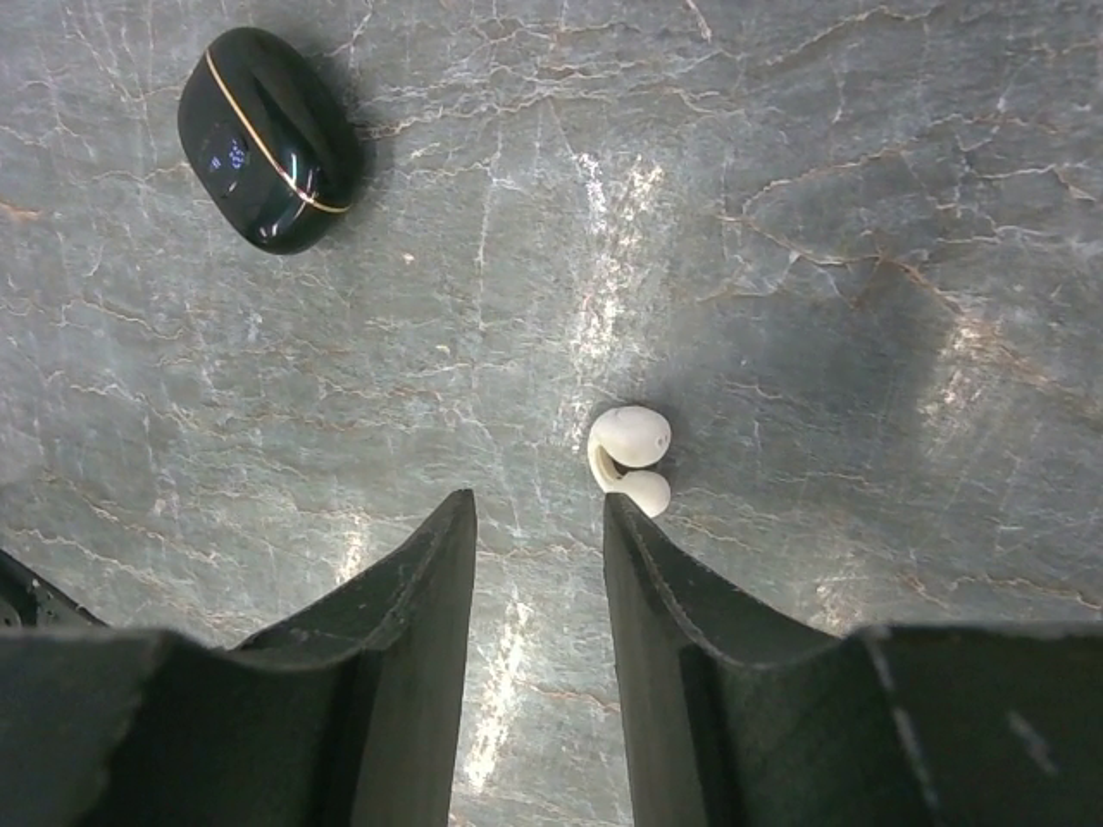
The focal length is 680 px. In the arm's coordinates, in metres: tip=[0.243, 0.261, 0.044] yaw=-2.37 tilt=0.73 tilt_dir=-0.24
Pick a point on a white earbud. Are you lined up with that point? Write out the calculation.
White earbud: pixel (629, 435)
Spot straight below the gripper: (589, 468)
Error right in the picture ≈ 0.013 m
Error up in the picture ≈ 0.011 m
Picture right, in the arm's axes = (cos(yaw), sin(yaw)) = (cos(-2.37), sin(-2.37)) = (-0.717, -0.697)
Picture up, in the arm's axes = (-sin(yaw), cos(yaw)) = (0.697, -0.717)
Move = error right × picture right + error up × picture up = 0.013 × (-0.717, -0.697) + 0.011 × (0.697, -0.717) = (-0.002, -0.017) m
Target = tip + move = (0.243, 0.261) + (-0.002, -0.017) = (0.241, 0.244) m
Length of the move = √((-0.002)² + (-0.017)²) = 0.017 m
Lined up (within 0.02 m)? 0.017 < 0.02, so yes
